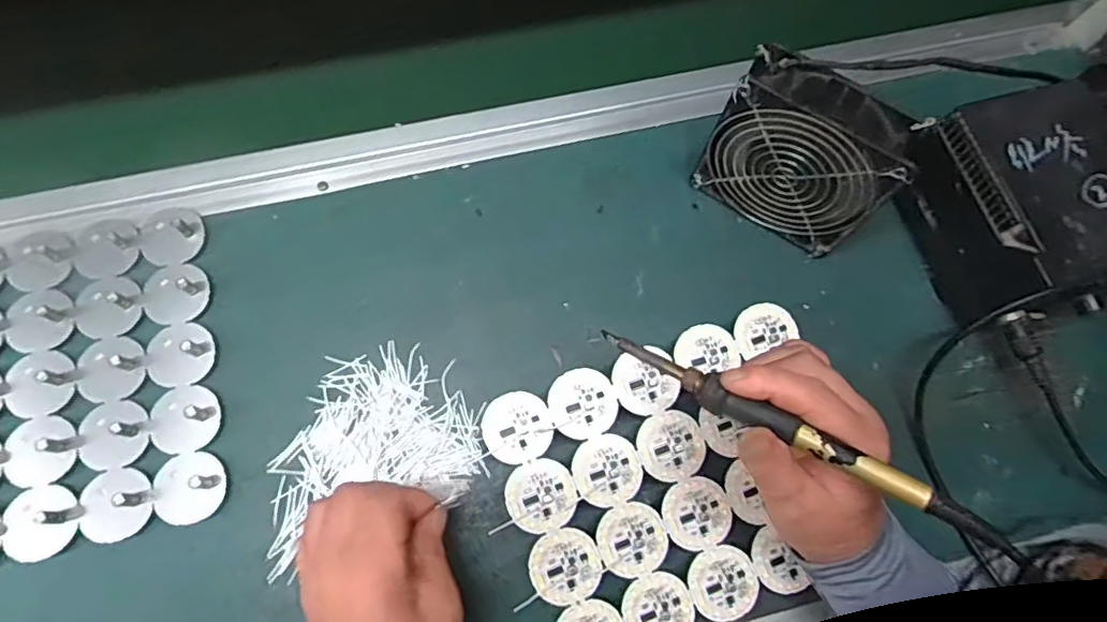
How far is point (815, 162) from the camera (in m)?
0.395
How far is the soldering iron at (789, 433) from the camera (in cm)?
30.7
